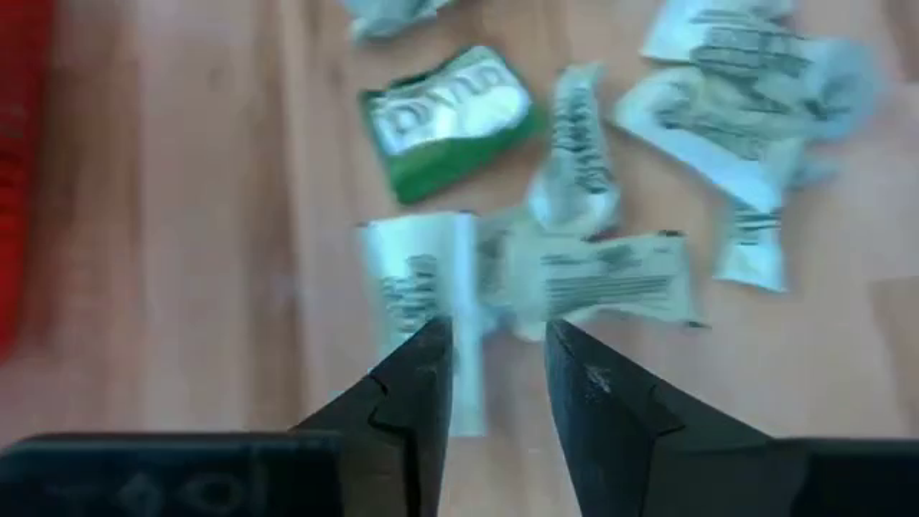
(1) With x growing to the right, is centre_x minus the red basket @ x=30, y=23's x less than zero?
Solution: No.
(2) If you stood beside the camera facing the same way as the lens, which side is the red basket @ x=30, y=23 on, right or left?
Solution: Left.
